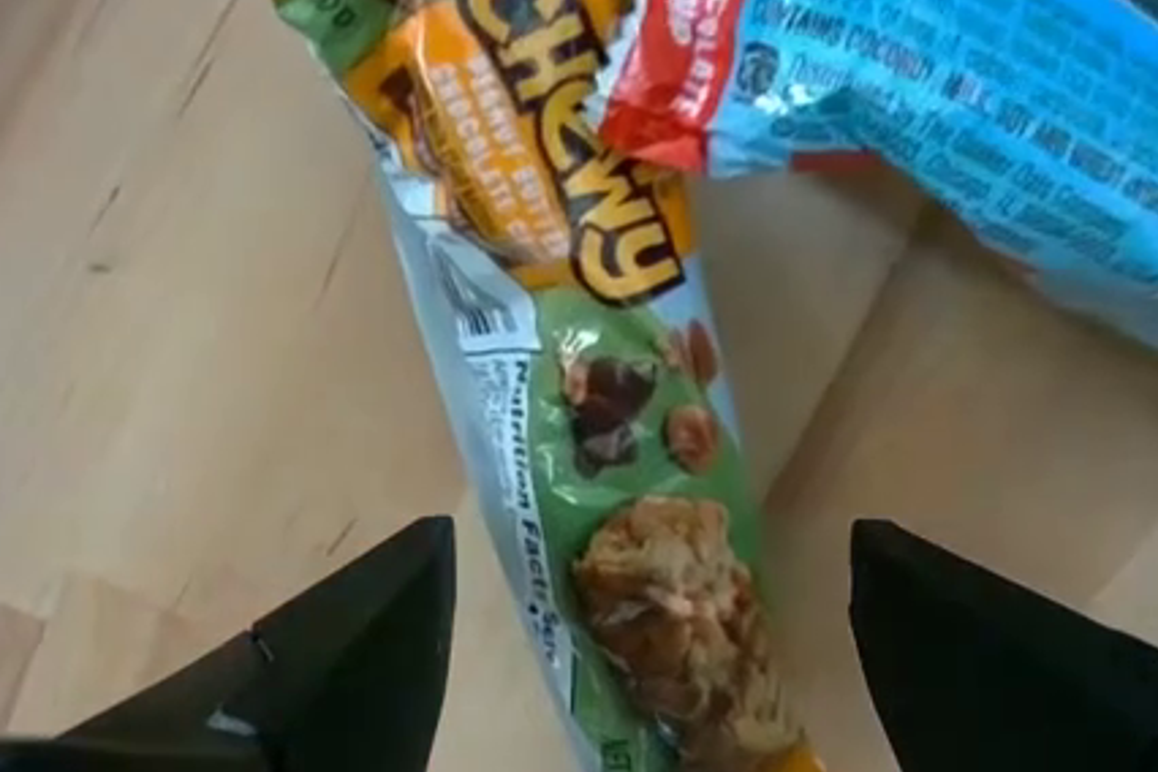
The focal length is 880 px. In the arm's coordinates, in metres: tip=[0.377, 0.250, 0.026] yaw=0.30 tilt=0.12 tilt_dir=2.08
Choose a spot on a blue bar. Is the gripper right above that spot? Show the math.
Blue bar: pixel (1056, 153)
Where the gripper would land: (654, 555)
Offset right in the picture ~ 0.033 m
Offset up in the picture ~ 0.047 m
Picture right, in the arm's axes = (cos(yaw), sin(yaw)) = (cos(0.30), sin(0.30)) = (0.955, 0.296)
Picture up, in the arm's axes = (-sin(yaw), cos(yaw)) = (-0.296, 0.955)
Move = offset right * picture right + offset up * picture up = 0.033 * (0.955, 0.296) + 0.047 * (-0.296, 0.955) = (0.018, 0.055) m
Goal = tip + move = (0.377, 0.250) + (0.018, 0.055) = (0.395, 0.305) m
Distance to move = sqrt(0.018**2 + 0.055**2) = 0.058 m
Lined up (within 0.02 m)? 0.058 >= 0.02, so no
